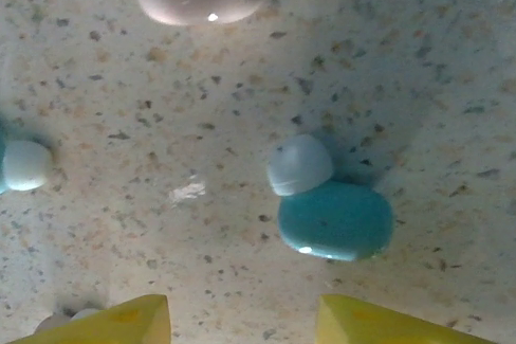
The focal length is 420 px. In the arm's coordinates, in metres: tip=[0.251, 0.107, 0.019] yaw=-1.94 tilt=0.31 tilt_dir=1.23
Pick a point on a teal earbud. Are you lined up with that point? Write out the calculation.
Teal earbud: at (335, 219)
Where the gripper would land: (256, 281)
Gap right in the picture ≈ 0.018 m
Gap up in the picture ≈ 0.029 m
Picture right, in the arm's axes = (cos(yaw), sin(yaw)) = (cos(-1.94), sin(-1.94)) = (-0.361, -0.933)
Picture up, in the arm's axes = (-sin(yaw), cos(yaw)) = (0.933, -0.361)
Move = gap right × picture right + gap up × picture up = 0.018 × (-0.361, -0.933) + 0.029 × (0.933, -0.361) = (0.021, -0.027) m
New position = tip + move = (0.251, 0.107) + (0.021, -0.027) = (0.272, 0.080) m
Distance to move = √(0.021² + (-0.027)²) = 0.034 m
Lined up (within 0.02 m)? 0.034 ≥ 0.02, so no
